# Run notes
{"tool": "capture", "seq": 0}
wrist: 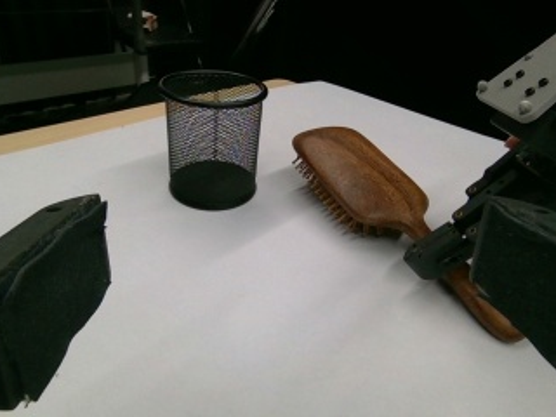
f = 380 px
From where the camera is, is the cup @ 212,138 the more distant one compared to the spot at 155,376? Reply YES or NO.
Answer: YES
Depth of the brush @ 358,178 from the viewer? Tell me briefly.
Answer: It's about 12.7 in away.
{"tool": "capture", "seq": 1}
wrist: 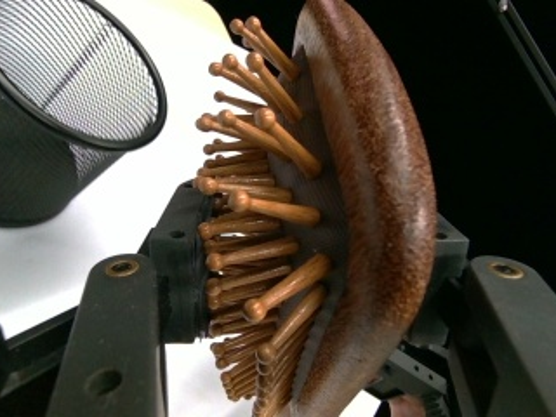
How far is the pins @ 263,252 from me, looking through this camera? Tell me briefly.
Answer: It's about 3.3 in away.
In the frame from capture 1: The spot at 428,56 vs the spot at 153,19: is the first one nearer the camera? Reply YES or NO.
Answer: NO
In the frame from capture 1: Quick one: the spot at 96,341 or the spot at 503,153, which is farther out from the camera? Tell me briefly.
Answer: The spot at 503,153, it's more distant.
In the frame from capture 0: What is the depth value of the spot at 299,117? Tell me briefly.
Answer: About 21.4 in from the camera.
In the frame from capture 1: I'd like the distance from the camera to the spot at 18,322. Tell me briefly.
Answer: Approximately 7.5 in.
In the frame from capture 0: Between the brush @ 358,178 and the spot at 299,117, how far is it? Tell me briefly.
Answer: I get 9.8 in.
